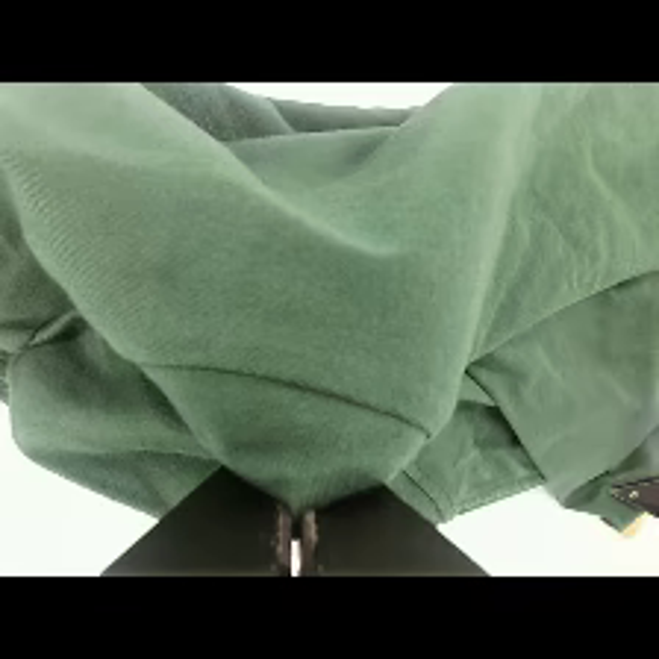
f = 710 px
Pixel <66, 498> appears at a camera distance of 22.5 centimeters.
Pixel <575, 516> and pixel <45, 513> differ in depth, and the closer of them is pixel <45, 513>.
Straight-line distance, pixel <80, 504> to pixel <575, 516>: 29.7 centimeters.
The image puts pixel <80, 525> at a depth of 23.0 centimeters.
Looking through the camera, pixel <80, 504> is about 22.8 centimeters away.
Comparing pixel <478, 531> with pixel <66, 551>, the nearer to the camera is pixel <66, 551>.
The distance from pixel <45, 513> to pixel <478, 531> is 22.0 centimeters.
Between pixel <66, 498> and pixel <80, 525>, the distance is 1.2 centimeters.
